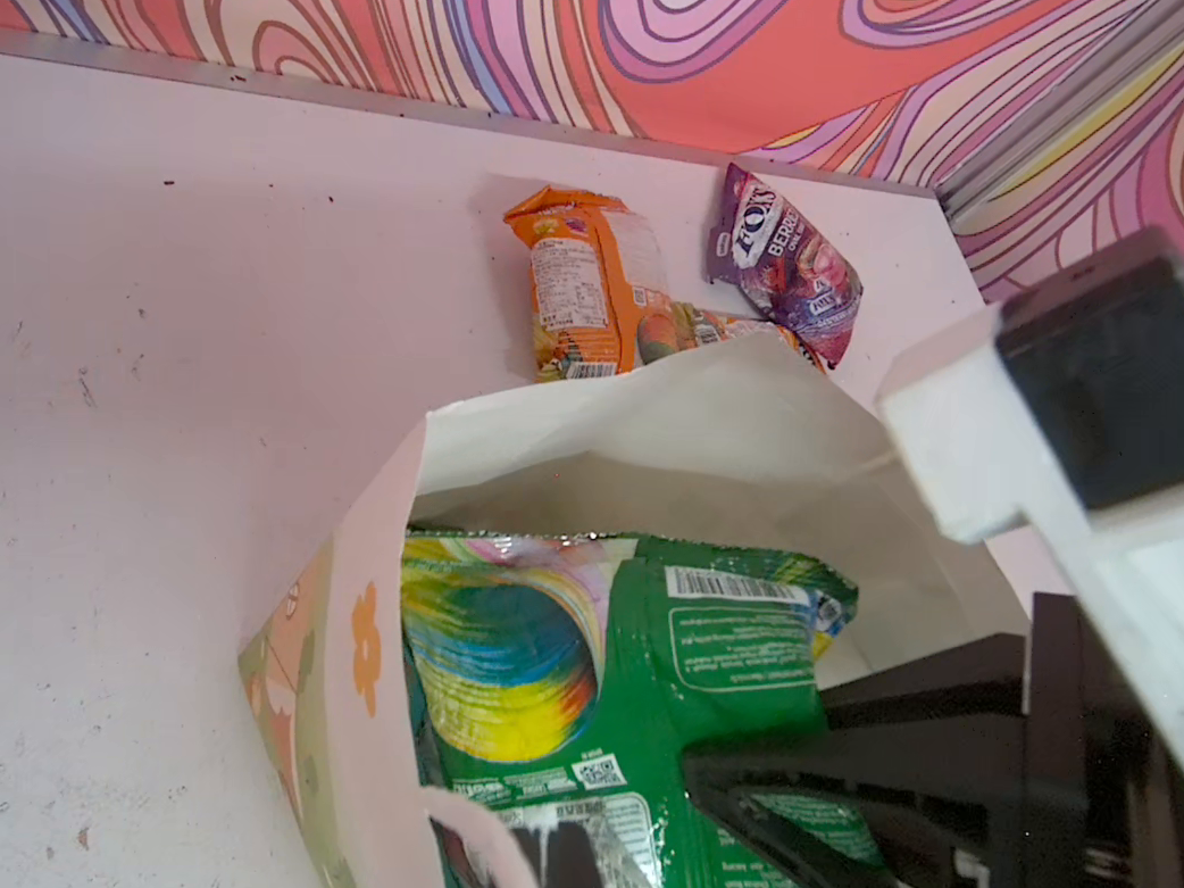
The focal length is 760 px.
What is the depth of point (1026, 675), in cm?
16.4
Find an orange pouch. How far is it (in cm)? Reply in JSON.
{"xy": [602, 301], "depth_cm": 50.6}
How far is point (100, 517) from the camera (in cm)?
37.5
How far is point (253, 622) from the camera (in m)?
0.384
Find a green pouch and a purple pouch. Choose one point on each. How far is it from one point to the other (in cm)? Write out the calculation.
Green pouch: pixel (594, 652), depth ≈ 19.9 cm
Purple pouch: pixel (768, 254), depth ≈ 62.8 cm
Offset across the image ≈ 26.5 cm
Depth offset = 62.8 - 19.9 = 42.9 cm
Straight-line distance = sqrt(offset across the image^2 + depth offset^2) = sqrt(26.5^2 + 42.9^2) = 50.4 cm
